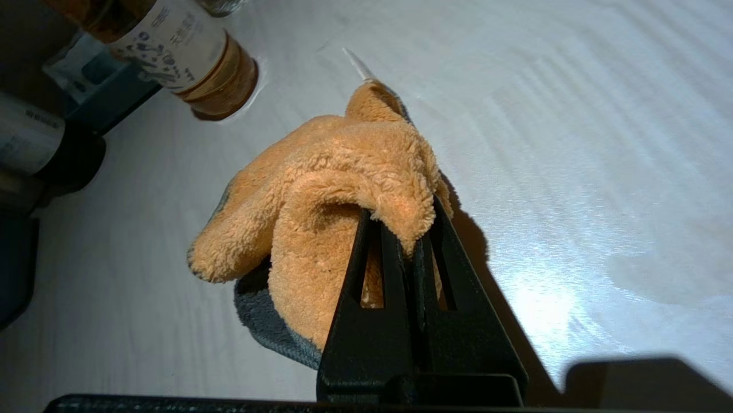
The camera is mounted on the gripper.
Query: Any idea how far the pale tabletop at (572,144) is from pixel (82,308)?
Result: 393mm
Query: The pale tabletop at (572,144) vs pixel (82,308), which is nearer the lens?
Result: The pale tabletop at (572,144)
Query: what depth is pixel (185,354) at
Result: 249mm
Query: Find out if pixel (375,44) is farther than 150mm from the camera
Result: Yep
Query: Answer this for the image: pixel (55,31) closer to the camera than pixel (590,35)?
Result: Nope
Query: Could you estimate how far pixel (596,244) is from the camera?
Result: 165mm
